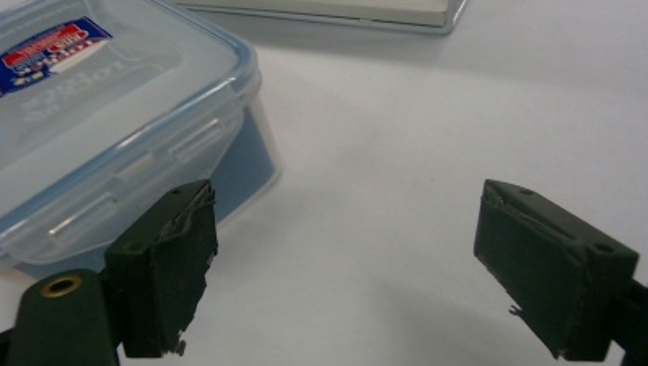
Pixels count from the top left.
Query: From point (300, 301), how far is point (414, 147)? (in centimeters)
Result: The distance is about 9.8 centimeters.
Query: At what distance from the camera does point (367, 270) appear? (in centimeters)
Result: 15.1 centimeters from the camera.
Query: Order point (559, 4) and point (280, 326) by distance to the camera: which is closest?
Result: Point (280, 326), I think.
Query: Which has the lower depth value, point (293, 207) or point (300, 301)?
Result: Pretty sure it's point (300, 301).
